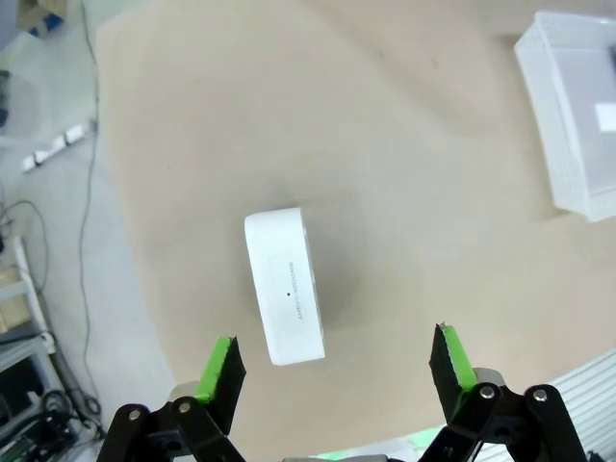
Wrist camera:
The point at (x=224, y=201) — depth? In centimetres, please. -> 34.6
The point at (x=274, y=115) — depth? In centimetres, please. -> 33.4
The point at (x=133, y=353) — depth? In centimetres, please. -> 133.4
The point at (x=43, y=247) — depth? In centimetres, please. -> 130.9
